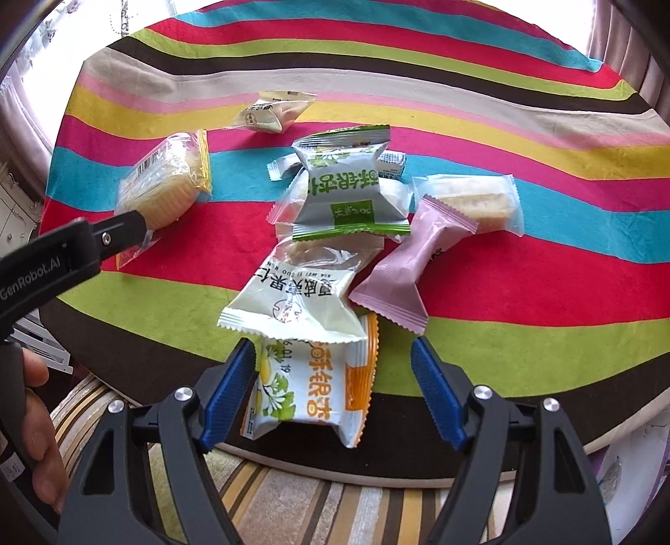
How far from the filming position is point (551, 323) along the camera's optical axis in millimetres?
122

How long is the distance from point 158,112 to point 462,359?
42.5 cm

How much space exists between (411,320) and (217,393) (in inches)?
3.41

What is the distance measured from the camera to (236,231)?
0.538 ft

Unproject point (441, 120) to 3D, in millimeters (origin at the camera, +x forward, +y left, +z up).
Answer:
(214, -111, 159)

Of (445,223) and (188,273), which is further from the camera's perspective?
(188,273)

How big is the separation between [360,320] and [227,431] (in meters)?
0.07

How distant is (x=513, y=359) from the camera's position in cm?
11.6

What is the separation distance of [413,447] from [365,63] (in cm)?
39.9

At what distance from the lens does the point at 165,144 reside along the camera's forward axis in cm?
14.9

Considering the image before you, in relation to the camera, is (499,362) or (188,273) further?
(188,273)

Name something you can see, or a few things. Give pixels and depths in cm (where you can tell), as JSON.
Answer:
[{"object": "pink packet", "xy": [402, 268], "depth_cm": 11.5}, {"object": "clear-wrapped pale bar", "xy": [473, 201]}, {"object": "orange-and-white packet", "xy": [310, 386], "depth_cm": 9.3}, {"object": "green-trimmed packet", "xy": [348, 189], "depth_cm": 11.8}]

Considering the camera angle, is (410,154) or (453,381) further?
(410,154)

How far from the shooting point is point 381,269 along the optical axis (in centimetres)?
11.6

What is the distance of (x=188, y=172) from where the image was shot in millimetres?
142

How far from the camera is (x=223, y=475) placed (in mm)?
96

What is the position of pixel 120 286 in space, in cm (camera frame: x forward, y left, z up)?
(15.1, 16.9, -0.8)

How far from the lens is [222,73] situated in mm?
257
